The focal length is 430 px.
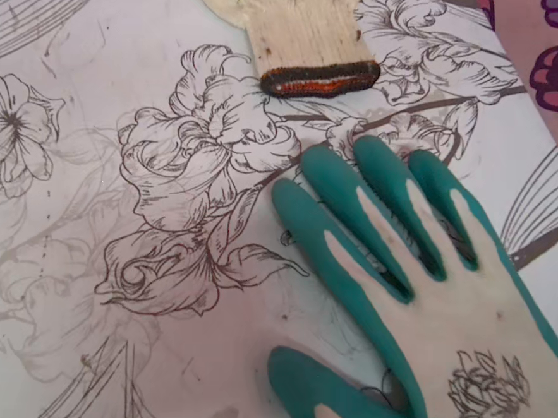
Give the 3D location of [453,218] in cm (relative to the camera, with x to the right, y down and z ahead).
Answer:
(7.8, 0.4, 21.2)

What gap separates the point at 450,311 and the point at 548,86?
215 mm

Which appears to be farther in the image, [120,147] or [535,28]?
[535,28]

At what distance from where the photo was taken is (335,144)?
0.764ft

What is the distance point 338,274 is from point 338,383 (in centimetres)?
4.0

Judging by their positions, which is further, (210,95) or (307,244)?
(210,95)

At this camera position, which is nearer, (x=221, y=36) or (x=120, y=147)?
(x=120, y=147)

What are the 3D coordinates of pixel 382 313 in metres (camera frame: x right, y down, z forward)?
(0.040, 0.039, 0.180)

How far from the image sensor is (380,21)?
0.900 ft

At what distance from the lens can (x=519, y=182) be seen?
25.5 centimetres

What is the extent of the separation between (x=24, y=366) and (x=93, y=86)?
128 mm

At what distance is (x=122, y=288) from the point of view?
0.176 metres

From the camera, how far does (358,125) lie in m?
0.242

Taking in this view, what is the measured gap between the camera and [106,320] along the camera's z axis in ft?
0.556

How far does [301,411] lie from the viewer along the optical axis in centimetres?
16.5

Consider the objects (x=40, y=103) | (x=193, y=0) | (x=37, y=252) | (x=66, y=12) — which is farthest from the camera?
(x=193, y=0)

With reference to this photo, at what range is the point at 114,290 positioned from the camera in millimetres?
174

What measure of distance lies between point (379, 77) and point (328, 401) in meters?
0.161

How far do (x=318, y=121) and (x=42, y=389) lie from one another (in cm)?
17.6

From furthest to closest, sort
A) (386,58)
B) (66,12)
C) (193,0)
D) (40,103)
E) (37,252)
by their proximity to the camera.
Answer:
(386,58) > (193,0) > (66,12) > (40,103) > (37,252)

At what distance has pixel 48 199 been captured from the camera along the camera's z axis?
18.0cm

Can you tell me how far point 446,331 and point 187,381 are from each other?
0.108 m

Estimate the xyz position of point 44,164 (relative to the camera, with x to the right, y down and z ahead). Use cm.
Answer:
(-11.0, -2.0, 18.5)
